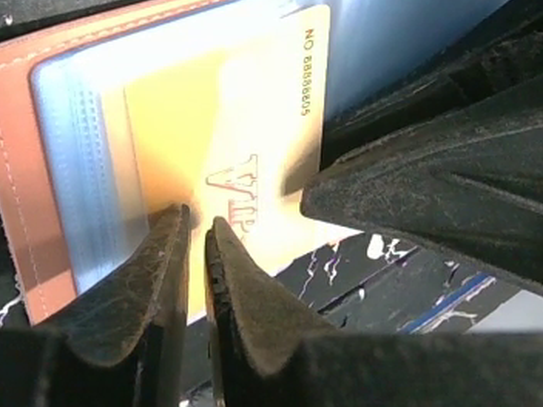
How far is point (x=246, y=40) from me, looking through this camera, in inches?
5.2in
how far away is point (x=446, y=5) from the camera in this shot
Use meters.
0.169m
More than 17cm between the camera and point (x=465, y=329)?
Yes
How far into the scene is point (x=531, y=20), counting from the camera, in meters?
0.146m
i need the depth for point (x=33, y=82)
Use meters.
0.106m
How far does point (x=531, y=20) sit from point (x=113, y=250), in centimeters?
11.3cm
